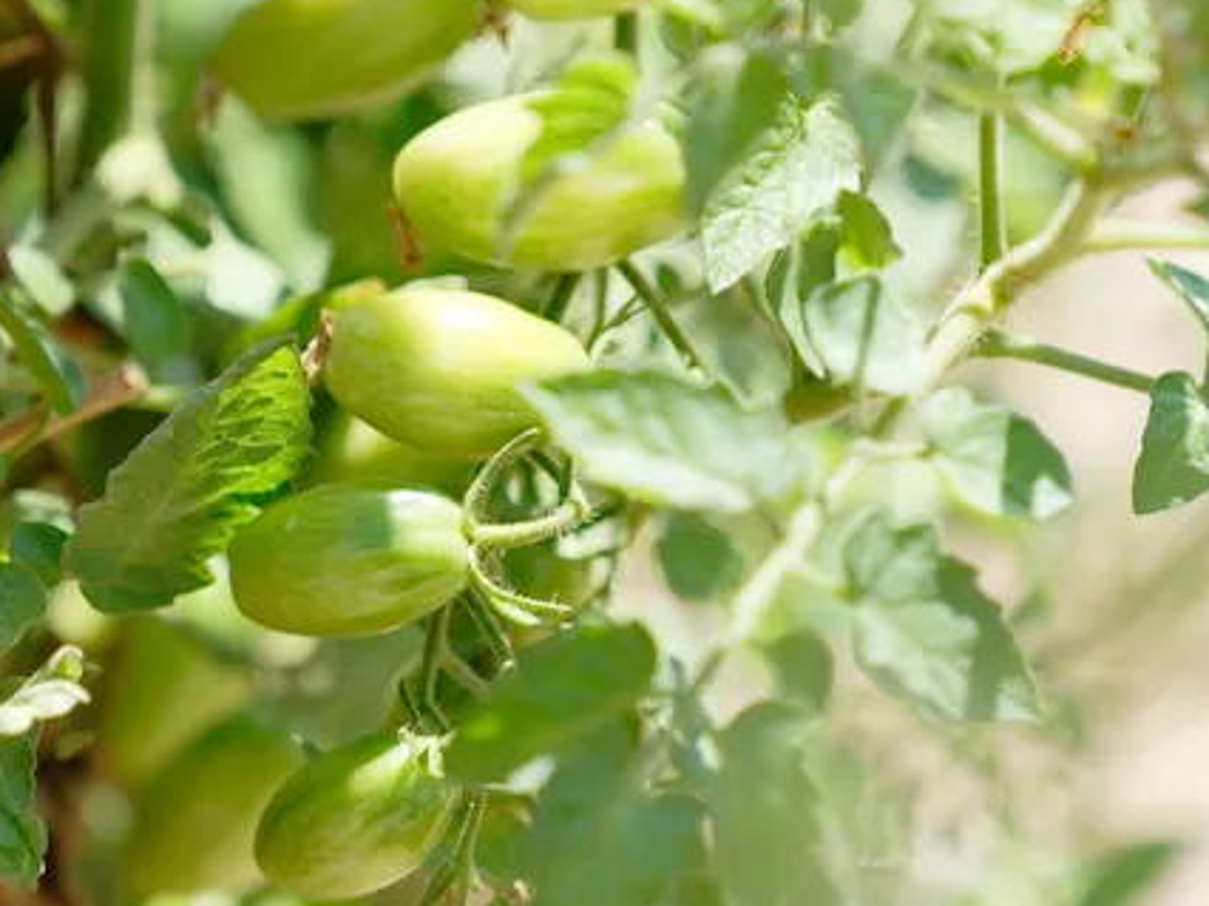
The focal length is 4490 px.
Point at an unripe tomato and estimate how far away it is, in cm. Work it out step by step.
Position in the image: (560, 203)
Edges: (393, 180), (685, 200)
Apparent span = √((685 - 393)² + (200 - 180)²) = 293 px
Actual span ≈ 3.9 cm
Depth = focal length × actual span / apparent span = 4490 × 3.9 / 293 = 59.8 cm
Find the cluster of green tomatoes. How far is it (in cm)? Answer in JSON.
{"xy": [398, 396], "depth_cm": 58.8}
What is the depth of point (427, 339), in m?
0.586
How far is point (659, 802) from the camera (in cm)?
57.7
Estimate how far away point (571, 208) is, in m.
0.597
